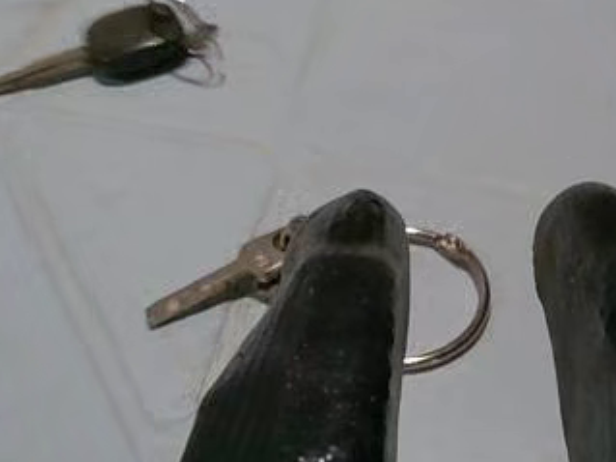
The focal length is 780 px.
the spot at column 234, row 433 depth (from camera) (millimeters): 63
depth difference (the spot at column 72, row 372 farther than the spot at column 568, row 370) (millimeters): 87
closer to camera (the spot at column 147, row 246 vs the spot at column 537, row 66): spot at column 147, row 246
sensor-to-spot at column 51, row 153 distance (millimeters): 237
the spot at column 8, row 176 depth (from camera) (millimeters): 231
